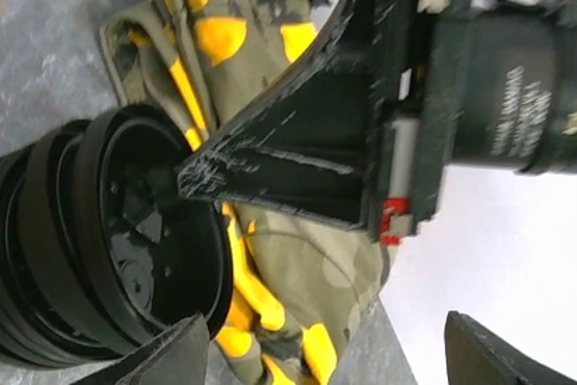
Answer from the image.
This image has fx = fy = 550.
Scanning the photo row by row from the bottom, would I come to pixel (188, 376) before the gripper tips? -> Yes.
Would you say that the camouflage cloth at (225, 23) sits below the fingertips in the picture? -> No.
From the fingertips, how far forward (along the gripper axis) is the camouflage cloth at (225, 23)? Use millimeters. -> Approximately 245 millimeters.
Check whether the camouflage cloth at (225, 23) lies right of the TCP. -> no
